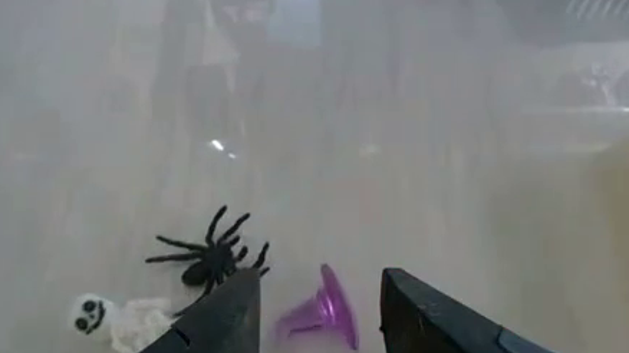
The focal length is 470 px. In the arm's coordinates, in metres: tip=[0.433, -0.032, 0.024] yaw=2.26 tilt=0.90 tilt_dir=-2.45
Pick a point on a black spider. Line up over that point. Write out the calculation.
Black spider: pixel (214, 267)
Spot straight below the gripper: (326, 329)
Error right in the picture ≈ -0.032 m
Error up in the picture ≈ 0.017 m
Picture right, in the arm's axes = (cos(yaw), sin(yaw)) = (cos(2.26), sin(2.26)) = (-0.636, 0.772)
Picture up, in the arm's axes = (-sin(yaw), cos(yaw)) = (-0.772, -0.636)
Move = error right × picture right + error up × picture up = -0.032 × (-0.636, 0.772) + 0.017 × (-0.772, -0.636) = (0.007, -0.036) m
Target = tip + move = (0.433, -0.032) + (0.007, -0.036) = (0.440, -0.068) m
Length of the move = √(0.007² + (-0.036)²) = 0.037 m
Lined up before moving (within 0.02 m)? 0.037 ≥ 0.02, so no
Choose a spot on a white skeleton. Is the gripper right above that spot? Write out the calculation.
White skeleton: pixel (128, 326)
Spot straight below the gripper: (326, 329)
Error right in the picture ≈ -0.052 m
Error up in the picture ≈ -0.002 m
Picture right, in the arm's axes = (cos(yaw), sin(yaw)) = (cos(2.26), sin(2.26)) = (-0.636, 0.772)
Picture up, in the arm's axes = (-sin(yaw), cos(yaw)) = (-0.772, -0.636)
Move = error right × picture right + error up × picture up = -0.052 × (-0.636, 0.772) + (-0.002) × (-0.772, -0.636) = (0.035, -0.039) m
Target = tip + move = (0.433, -0.032) + (0.035, -0.039) = (0.468, -0.071) m
Length of the move = √(0.035² + (-0.039)²) = 0.052 m
Lined up (within 0.02 m)? 0.052 ≥ 0.02, so no
